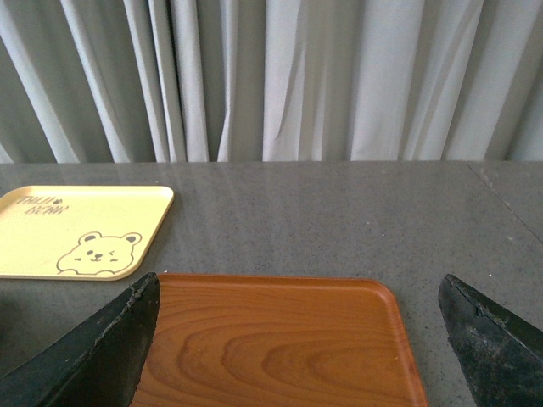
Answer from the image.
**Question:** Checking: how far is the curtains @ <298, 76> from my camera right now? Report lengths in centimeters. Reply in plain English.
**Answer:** The camera is separated from the curtains @ <298, 76> by 59.9cm.

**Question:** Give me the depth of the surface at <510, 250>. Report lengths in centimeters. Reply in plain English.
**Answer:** Along the camera's viewing axis, the surface at <510, 250> is 46.6cm out.

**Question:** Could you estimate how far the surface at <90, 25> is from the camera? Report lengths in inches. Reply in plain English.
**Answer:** The estimated depth of the surface at <90, 25> from the camera is 22.7in.

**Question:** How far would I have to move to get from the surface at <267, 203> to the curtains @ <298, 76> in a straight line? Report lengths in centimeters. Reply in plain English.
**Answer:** A string stretched from the surface at <267, 203> to the curtains @ <298, 76> would measure 23.4cm.

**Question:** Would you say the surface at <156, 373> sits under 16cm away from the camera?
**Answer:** No.

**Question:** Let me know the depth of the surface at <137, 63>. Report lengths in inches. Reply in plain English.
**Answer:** From the lens, the surface at <137, 63> is about 23.9in away.

